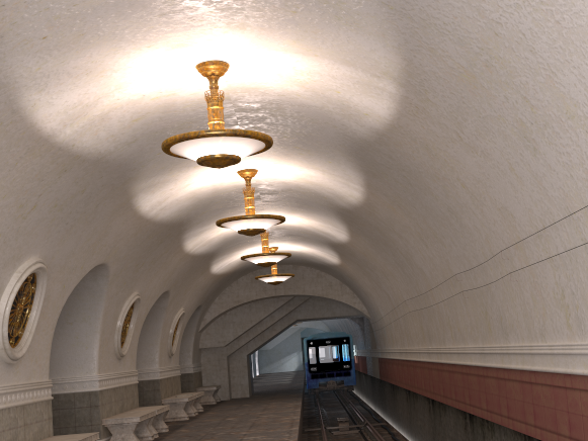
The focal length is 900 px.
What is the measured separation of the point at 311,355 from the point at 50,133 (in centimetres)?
3141

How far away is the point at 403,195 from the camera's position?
37.3 ft

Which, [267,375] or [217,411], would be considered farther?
[267,375]

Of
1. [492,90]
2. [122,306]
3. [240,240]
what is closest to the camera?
[492,90]

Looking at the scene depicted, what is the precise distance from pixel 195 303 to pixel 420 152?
51.8ft

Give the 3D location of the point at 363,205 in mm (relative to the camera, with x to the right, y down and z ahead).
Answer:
(1073, -223, 13745)

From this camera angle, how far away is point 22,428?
10640mm

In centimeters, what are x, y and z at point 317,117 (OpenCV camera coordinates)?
(26, -112, 989)

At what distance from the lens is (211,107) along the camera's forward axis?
828 centimetres

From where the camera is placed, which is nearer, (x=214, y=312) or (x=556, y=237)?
(x=556, y=237)

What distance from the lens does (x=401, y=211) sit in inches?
483

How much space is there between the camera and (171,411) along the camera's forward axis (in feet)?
67.3

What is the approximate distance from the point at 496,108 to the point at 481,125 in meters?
0.54

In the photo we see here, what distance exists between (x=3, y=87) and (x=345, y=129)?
4.01 metres

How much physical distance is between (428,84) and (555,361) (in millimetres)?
2693

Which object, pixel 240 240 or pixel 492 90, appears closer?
pixel 492 90

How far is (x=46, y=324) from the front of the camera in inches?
457

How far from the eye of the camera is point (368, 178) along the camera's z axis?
1177cm

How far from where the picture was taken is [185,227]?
15.8m

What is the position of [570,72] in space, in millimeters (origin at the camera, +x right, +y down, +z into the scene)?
(1627, -874, 5243)

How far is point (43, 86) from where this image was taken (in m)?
7.52

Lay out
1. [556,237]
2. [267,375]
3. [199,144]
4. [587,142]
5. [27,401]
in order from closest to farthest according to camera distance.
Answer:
[587,142]
[556,237]
[199,144]
[27,401]
[267,375]

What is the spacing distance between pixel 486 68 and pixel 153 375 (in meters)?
15.7
